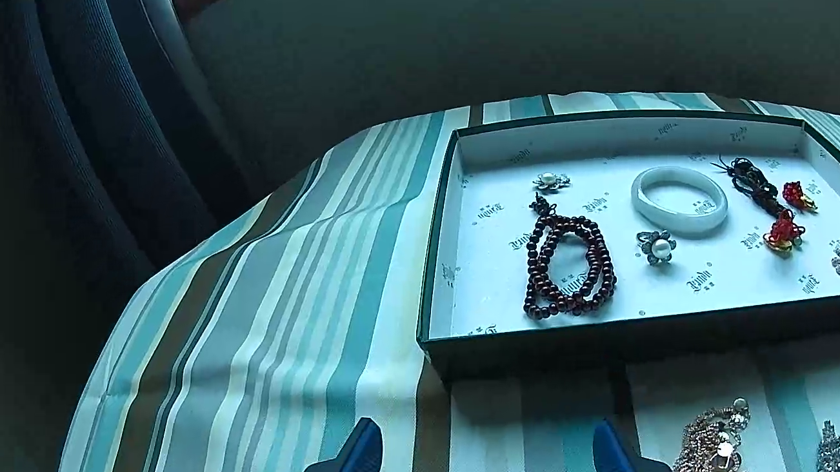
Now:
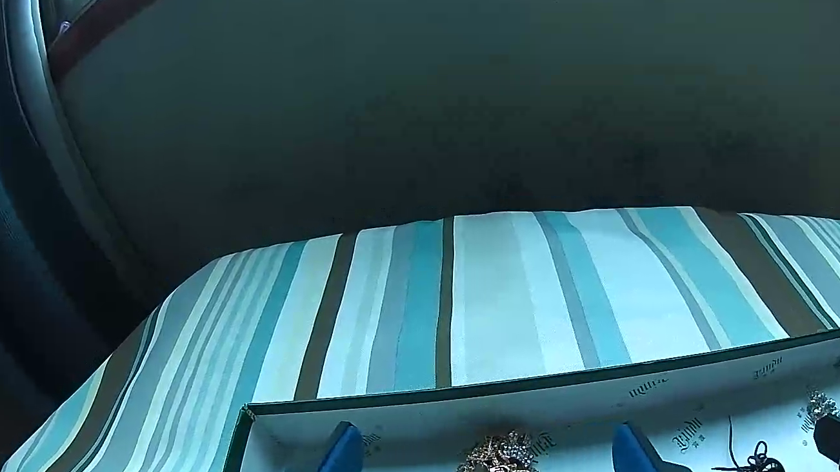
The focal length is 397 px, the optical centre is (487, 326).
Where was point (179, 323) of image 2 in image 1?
[348, 158]
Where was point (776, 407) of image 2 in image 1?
[750, 156]
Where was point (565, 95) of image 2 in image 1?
[613, 34]
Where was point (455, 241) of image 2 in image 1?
[551, 104]
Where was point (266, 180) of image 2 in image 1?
[386, 97]
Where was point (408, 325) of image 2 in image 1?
hidden
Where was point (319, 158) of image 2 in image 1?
[431, 80]
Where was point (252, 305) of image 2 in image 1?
[414, 140]
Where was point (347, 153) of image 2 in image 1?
[453, 76]
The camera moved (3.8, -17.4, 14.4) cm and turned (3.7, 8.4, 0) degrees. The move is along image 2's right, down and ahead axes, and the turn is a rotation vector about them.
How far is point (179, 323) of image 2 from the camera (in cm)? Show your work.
In image 1: (348, 158)
Lens distortion: too large to triangulate
Estimated depth ≈ 26.9 cm
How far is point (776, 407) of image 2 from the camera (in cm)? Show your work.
In image 1: (750, 156)
Lens distortion: too large to triangulate
Estimated depth ≈ 16.4 cm
